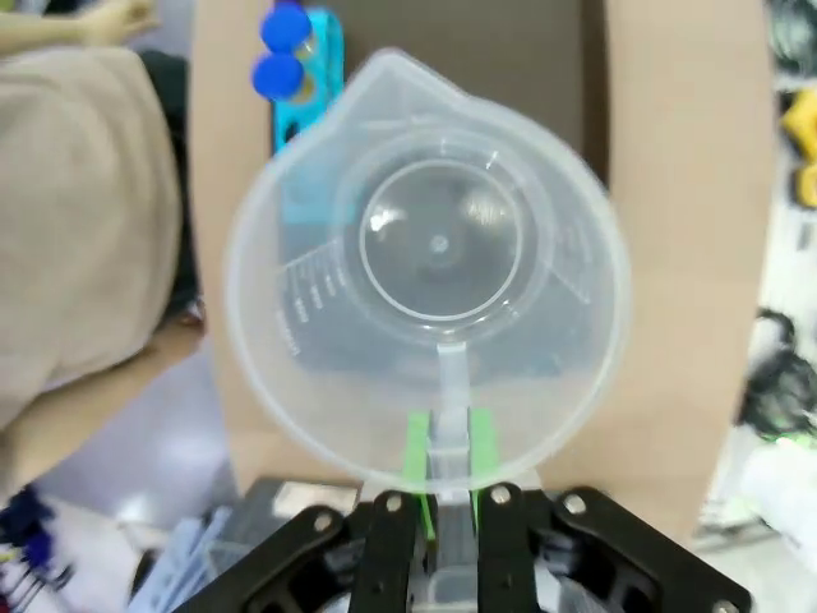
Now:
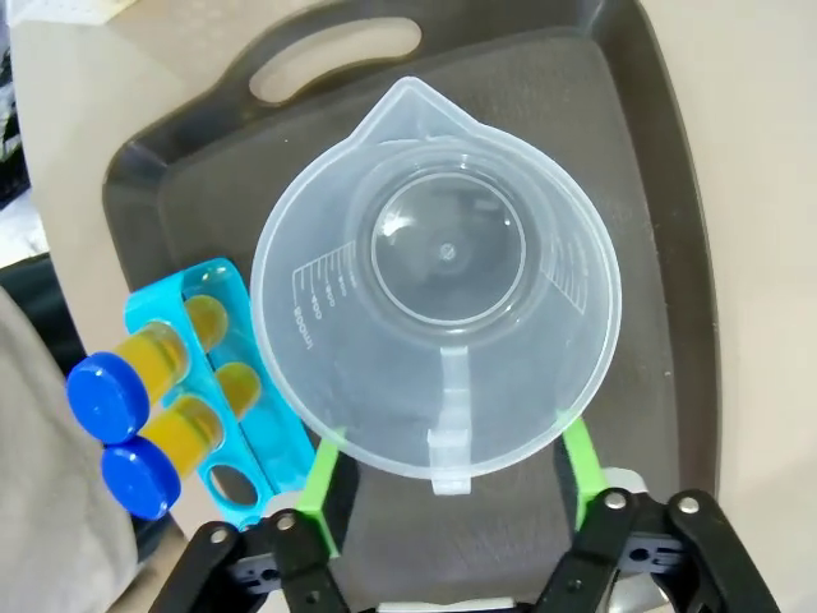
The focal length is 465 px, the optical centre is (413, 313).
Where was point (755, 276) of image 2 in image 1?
[643, 141]
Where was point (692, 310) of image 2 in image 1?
[596, 133]
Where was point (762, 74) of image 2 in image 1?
[673, 37]
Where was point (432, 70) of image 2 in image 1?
out of view
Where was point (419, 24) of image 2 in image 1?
out of view
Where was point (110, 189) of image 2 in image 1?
out of view
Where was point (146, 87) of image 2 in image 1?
out of view
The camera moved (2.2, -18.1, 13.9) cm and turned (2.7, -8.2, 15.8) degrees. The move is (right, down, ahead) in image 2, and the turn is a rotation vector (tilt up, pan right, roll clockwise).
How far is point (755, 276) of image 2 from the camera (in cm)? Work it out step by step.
Match in image 1: (643, 141)
Lens distortion: too large to triangulate
Depth by eye ≈ 21.2 cm
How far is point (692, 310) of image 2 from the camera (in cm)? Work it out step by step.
Match in image 1: (596, 133)
Lens distortion: too large to triangulate
Depth by eye ≈ 20.2 cm
